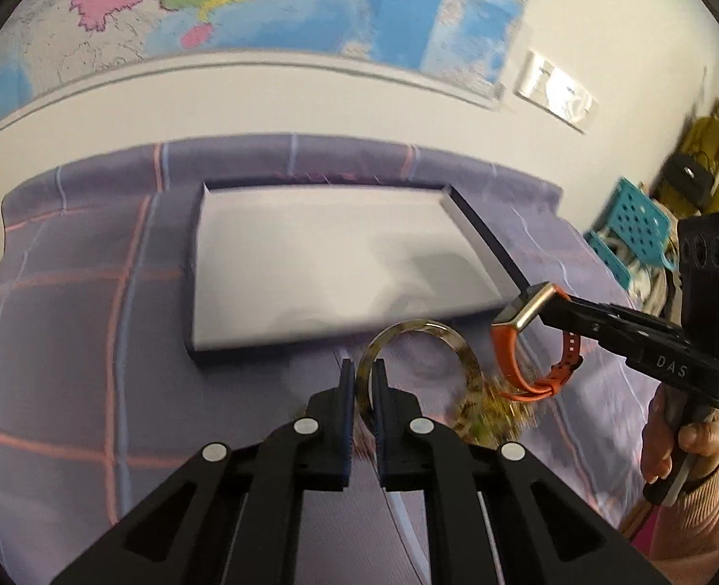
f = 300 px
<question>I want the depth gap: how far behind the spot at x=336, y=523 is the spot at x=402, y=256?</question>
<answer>6.1 inches.</answer>
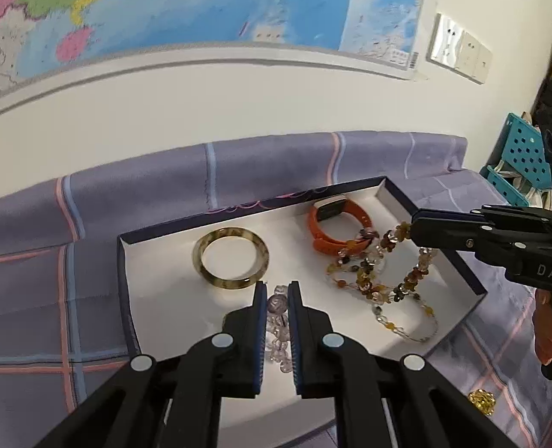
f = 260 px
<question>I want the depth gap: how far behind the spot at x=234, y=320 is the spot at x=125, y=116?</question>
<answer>4.7 inches.</answer>
